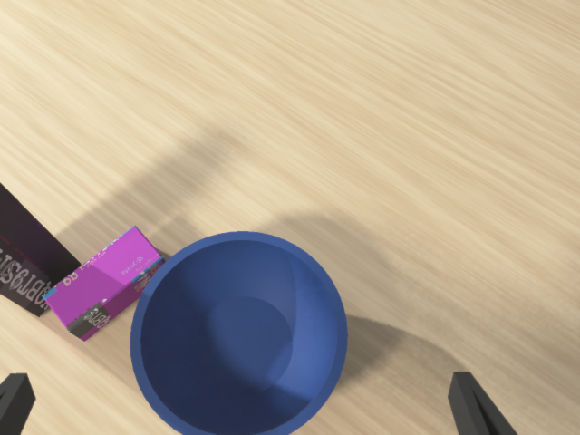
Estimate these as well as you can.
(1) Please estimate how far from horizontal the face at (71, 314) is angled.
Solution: 0 deg
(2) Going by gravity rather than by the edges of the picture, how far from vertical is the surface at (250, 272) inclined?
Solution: 39 deg
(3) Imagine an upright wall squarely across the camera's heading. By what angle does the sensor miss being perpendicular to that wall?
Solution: 24 deg
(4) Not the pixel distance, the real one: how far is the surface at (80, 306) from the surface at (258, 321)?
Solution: 79 mm
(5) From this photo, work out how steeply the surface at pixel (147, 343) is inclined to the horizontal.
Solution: 73 deg
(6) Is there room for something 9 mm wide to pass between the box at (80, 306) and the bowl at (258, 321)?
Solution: Yes
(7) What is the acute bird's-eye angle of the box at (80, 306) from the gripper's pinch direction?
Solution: 42 deg
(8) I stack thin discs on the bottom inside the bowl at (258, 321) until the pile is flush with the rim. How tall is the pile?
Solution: 28 mm
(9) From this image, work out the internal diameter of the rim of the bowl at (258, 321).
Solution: 79 mm
